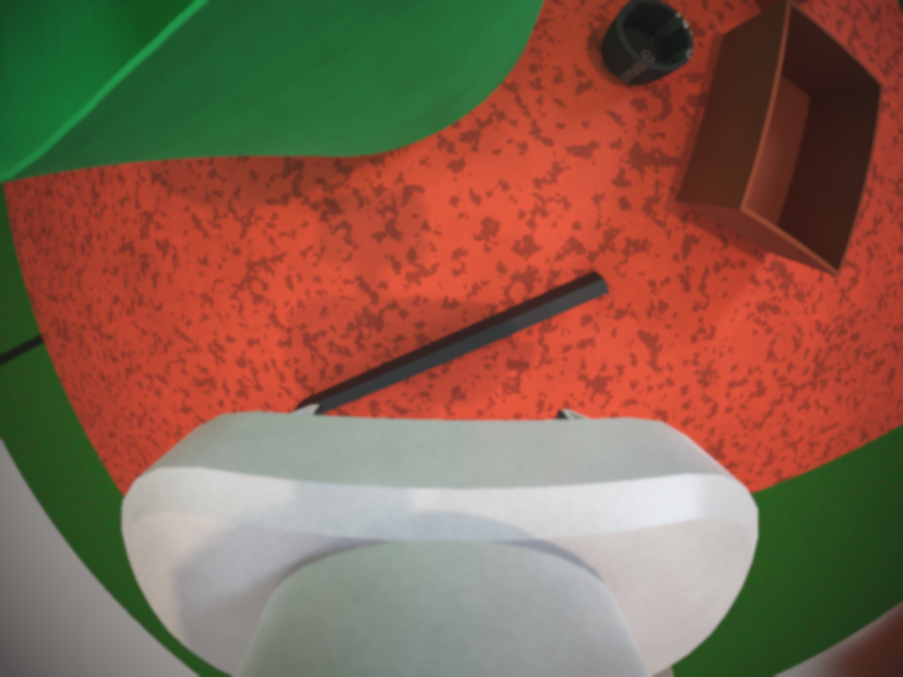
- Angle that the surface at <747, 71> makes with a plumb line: 0°
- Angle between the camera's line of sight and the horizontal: 68°
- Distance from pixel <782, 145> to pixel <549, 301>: 20 cm
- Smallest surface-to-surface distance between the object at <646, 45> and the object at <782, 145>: 3 cm
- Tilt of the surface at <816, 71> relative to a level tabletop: 90°
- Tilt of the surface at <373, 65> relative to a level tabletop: 88°
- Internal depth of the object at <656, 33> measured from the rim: 4 cm
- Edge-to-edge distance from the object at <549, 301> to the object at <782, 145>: 7 cm
